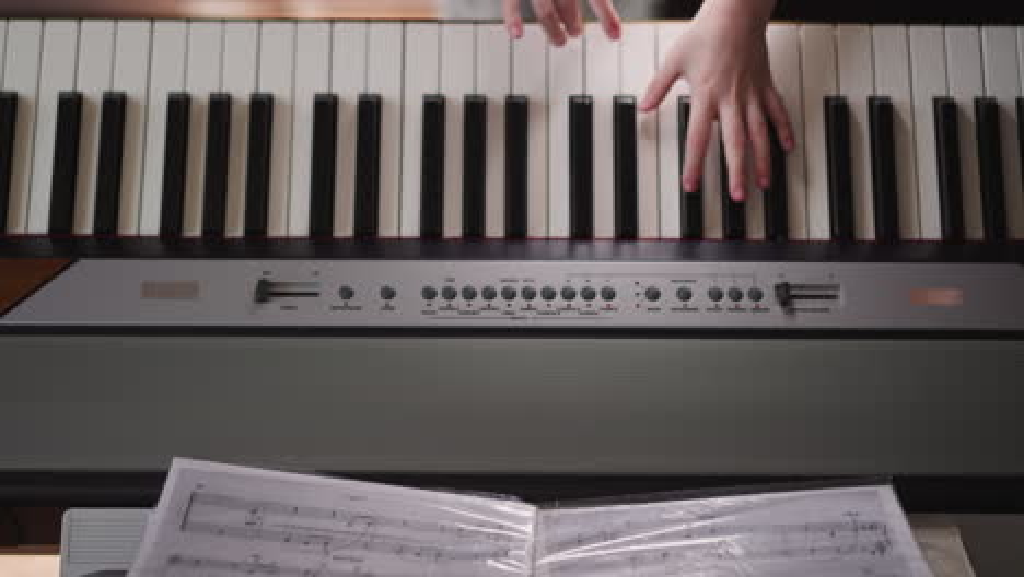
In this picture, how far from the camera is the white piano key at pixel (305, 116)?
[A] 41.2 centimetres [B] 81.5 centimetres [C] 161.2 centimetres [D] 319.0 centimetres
B
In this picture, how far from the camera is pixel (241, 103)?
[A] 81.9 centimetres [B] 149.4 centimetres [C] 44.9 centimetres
A
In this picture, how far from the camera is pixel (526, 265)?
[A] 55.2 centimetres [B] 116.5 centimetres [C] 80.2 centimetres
C
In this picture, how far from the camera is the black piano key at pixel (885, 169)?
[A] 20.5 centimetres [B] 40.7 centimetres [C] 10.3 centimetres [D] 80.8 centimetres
D
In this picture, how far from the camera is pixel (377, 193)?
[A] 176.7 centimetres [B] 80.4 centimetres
B
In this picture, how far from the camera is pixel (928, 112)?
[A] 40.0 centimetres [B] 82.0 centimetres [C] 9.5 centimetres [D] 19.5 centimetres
B
